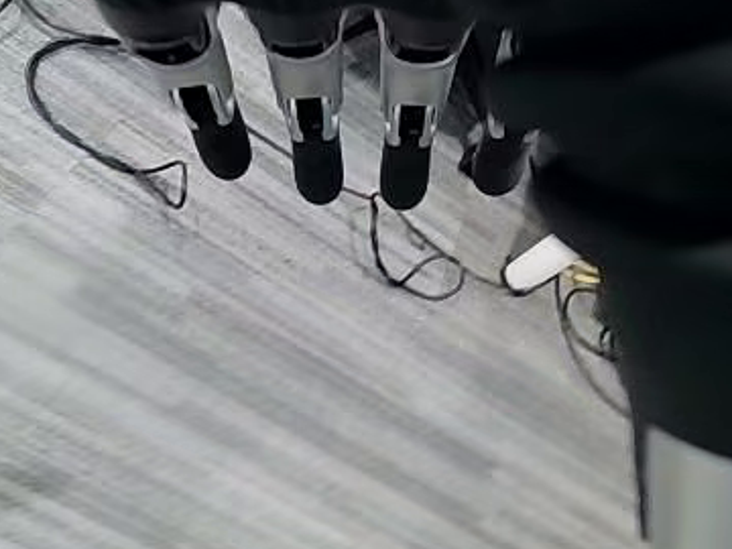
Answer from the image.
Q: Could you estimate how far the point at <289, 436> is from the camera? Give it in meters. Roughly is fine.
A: 0.68 m
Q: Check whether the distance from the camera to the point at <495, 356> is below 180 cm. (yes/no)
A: Yes
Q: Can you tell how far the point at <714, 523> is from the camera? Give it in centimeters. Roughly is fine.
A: 7 cm
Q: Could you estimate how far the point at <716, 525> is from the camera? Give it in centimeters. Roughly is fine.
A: 7 cm
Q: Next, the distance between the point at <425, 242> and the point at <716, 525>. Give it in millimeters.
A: 835 mm
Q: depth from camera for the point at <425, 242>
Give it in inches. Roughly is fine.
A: 35 in
